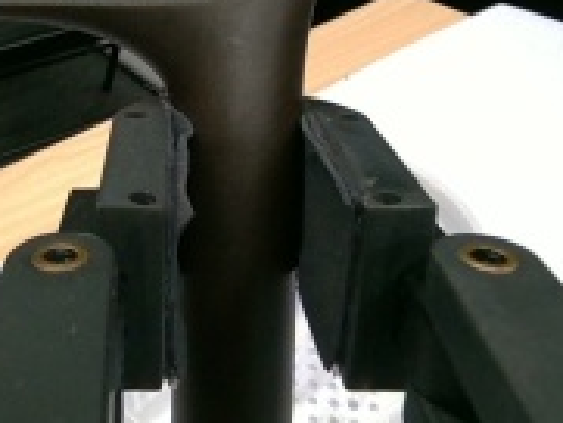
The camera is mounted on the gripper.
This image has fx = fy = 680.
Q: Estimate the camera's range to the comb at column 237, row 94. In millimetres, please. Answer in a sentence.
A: Relative to the camera, the comb at column 237, row 94 sits at a depth of 97 millimetres.
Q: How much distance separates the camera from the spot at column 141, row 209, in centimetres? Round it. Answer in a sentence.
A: The spot at column 141, row 209 has a depth from the camera of 8 centimetres.
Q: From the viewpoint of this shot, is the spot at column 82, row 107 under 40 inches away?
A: No
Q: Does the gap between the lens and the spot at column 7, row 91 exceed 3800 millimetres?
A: No
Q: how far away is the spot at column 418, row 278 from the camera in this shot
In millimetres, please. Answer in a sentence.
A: The estimated depth of the spot at column 418, row 278 from the camera is 83 millimetres.
